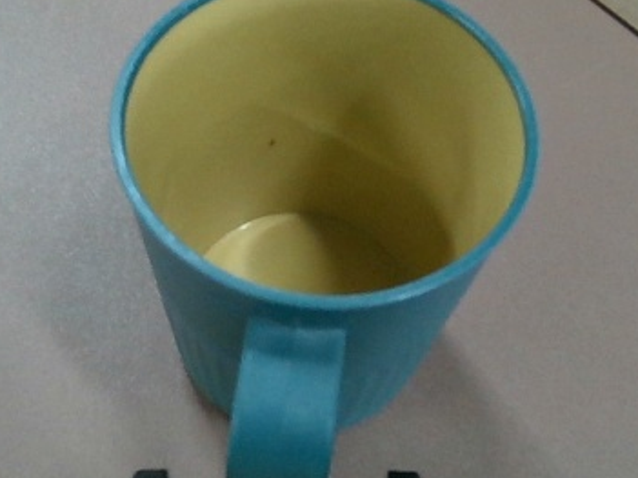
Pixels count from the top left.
the depth at the spot at pixel [33, 115]? Answer in centimetres. Digits only.

25.1

Depth check: which is nearer the camera, the spot at pixel [569, 306] or the spot at pixel [204, 31]?

spot at pixel [204, 31]

Quick one: depth of the spot at pixel [144, 257]? Answer in centimetres. Digits only.

22.6

What is the distance between the camera and the spot at pixel [528, 142]? Answer in centimetres. Digits only.

13.7

How far is the spot at pixel [262, 180] from me, looking through this camera? Answer in centimetres. Digits only.

20.5

How far into the scene is the spot at pixel [304, 335], counting from the camera? Answer in centimetres. Digits only.

11.9

